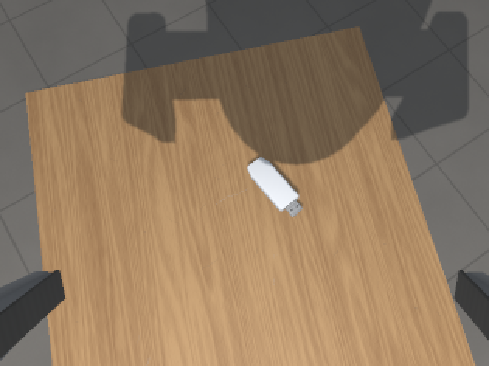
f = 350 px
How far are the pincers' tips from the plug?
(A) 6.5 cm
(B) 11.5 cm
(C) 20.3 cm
B
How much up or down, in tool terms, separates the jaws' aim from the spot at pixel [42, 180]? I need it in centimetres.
up by 0.1 cm
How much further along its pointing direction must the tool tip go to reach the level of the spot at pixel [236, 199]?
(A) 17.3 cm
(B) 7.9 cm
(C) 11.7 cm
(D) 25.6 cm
C
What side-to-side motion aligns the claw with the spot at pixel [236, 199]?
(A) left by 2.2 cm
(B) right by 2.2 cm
A
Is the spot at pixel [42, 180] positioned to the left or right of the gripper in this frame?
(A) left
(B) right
A
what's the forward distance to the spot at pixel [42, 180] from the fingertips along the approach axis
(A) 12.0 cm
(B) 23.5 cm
A
